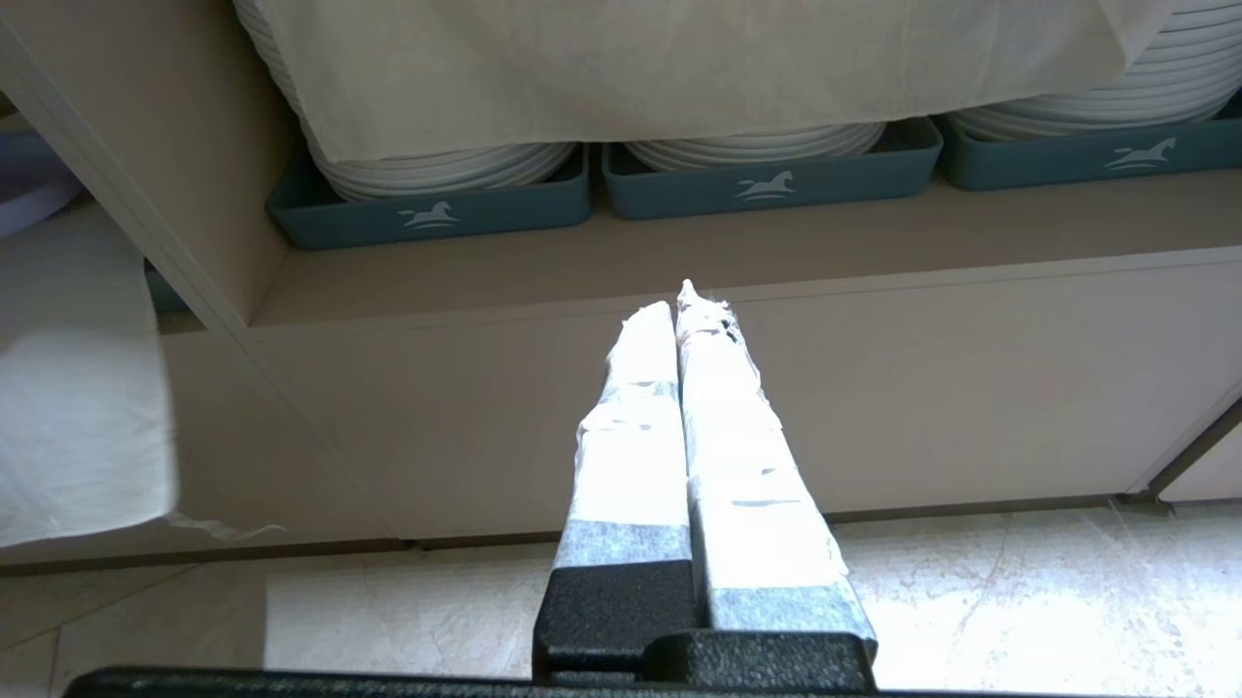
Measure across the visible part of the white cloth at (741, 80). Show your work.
Real size ~ 53.2 cm
Edge pixels: (292, 80), (1110, 80)
Apparent size = 1110 - 292 = 818 px
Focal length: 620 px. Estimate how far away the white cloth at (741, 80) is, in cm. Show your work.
Distance from the camera = focal length * real size / apparent size = 620 * 53.2 / 818 = 40.3 cm
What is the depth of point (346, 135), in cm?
43.5
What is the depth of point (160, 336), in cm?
45.4
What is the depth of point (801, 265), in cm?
44.1
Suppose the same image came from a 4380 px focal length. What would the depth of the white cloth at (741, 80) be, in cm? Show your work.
Distance from the camera = focal length * real size / apparent size = 4380 * 53.2 / 818 = 284.9 cm
